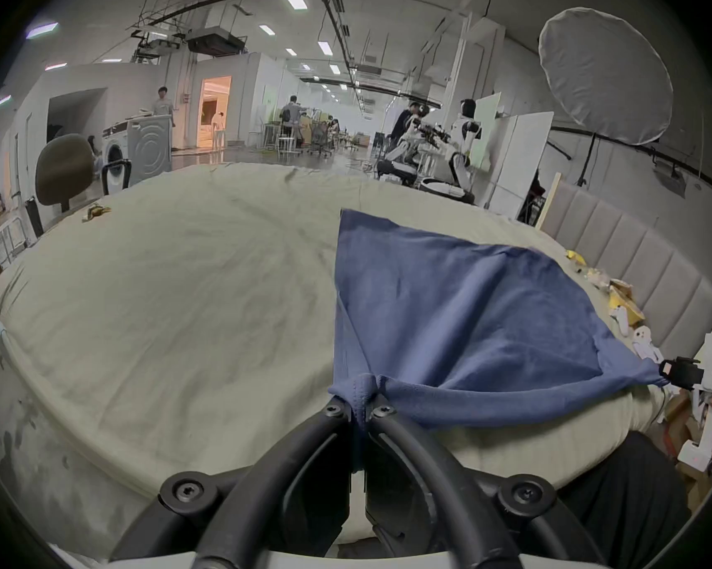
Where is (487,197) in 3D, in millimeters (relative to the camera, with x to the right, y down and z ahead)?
(2125, -1436, 3320)

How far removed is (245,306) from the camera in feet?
0.753

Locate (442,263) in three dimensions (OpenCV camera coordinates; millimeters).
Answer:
(141, -34, 372)

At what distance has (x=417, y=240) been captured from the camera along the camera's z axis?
43.1cm

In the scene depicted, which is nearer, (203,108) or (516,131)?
(516,131)

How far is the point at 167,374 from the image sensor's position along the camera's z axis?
145mm

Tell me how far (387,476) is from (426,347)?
16.4 cm

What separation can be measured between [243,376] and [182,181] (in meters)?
0.795

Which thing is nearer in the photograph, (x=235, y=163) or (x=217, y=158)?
(x=235, y=163)

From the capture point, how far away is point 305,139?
5.372 m

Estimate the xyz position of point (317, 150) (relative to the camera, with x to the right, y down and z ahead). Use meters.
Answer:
(-1.017, -3.520, 5.555)

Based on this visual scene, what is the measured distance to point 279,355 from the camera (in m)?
0.190

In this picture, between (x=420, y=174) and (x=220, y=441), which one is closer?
(x=220, y=441)

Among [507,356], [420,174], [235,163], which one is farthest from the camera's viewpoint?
[420,174]

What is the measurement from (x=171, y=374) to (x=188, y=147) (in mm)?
8005

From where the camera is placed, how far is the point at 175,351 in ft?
0.540

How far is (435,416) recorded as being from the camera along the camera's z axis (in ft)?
0.454

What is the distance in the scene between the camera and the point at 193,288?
23.4 centimetres

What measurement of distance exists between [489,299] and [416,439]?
1.018 ft

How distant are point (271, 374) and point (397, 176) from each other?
393.5 cm

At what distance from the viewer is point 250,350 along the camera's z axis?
188 mm

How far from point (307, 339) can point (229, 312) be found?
8.7 centimetres

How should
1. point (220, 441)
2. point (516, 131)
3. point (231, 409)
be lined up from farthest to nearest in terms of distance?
1. point (516, 131)
2. point (231, 409)
3. point (220, 441)
